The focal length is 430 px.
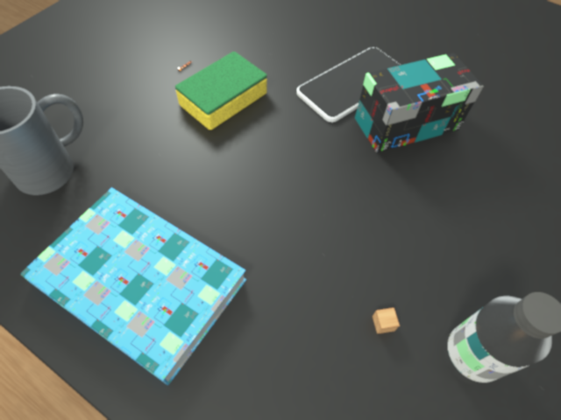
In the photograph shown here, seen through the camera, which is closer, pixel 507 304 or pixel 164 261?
pixel 507 304

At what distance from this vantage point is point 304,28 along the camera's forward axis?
67.0 centimetres

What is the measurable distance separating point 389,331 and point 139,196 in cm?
31.0

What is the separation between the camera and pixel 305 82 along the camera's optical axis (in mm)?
603

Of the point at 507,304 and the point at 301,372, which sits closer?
the point at 507,304

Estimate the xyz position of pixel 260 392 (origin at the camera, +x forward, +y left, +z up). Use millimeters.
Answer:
(384, 18, -165)

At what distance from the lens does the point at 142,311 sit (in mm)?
395

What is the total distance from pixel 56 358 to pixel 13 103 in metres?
0.269

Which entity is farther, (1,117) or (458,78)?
(458,78)

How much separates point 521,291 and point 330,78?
0.360 m

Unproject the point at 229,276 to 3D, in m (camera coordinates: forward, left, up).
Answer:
(0.417, 0.050, -0.065)

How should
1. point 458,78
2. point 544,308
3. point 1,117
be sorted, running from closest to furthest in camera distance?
point 544,308 → point 1,117 → point 458,78

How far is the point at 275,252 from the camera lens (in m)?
0.459

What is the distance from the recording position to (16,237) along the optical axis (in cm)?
45.8

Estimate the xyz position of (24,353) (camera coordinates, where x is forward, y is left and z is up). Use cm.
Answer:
(108.4, 65.1, -36.5)

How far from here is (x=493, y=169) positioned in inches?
20.91

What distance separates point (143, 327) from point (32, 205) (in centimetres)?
21.3

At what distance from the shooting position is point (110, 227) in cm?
44.1

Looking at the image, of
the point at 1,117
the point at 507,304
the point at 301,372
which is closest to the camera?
the point at 507,304

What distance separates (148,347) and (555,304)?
0.326 metres

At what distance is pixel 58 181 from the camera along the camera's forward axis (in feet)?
1.599

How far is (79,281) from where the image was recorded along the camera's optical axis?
0.409 metres

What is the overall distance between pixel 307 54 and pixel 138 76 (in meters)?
0.247
